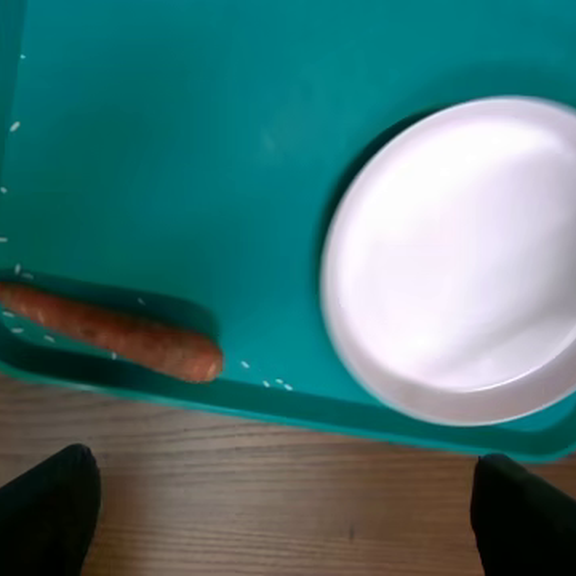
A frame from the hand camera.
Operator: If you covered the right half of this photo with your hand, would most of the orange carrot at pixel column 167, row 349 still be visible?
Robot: yes
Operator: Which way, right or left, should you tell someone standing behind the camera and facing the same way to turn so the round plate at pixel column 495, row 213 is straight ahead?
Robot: right
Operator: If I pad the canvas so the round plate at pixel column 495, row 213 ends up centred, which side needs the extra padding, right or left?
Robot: right
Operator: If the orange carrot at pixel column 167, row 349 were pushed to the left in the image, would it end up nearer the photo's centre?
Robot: no
